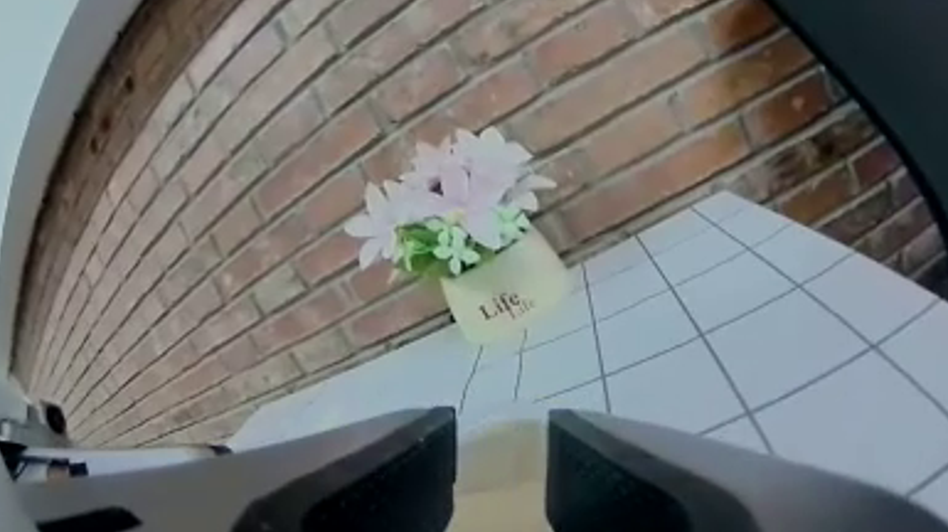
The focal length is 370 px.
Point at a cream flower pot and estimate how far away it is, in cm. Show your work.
Pixel: (496, 301)
Edges: (455, 319), (559, 263)
Apparent size = √((559 − 455)² + (319 − 263)²) = 118 px
True size ≈ 11.4 cm
Depth = focal length × true size / apparent size = 370 × 11.4 / 118 = 35.7 cm
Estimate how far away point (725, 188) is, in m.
0.40
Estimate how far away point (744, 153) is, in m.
0.38
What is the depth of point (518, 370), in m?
0.29
